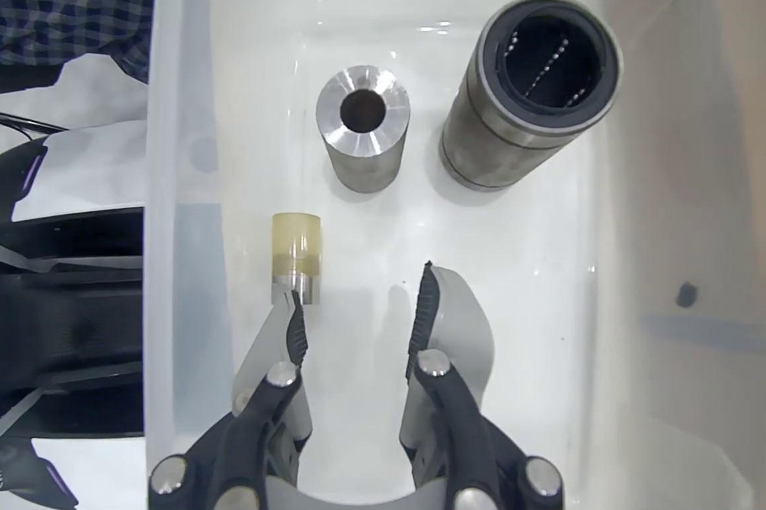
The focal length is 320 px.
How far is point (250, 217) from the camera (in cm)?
17.7
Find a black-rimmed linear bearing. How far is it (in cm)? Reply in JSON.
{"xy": [531, 89], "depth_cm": 13.4}
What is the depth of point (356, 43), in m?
0.173
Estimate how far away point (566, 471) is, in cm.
17.2
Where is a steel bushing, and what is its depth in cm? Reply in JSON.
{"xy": [361, 127], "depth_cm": 13.5}
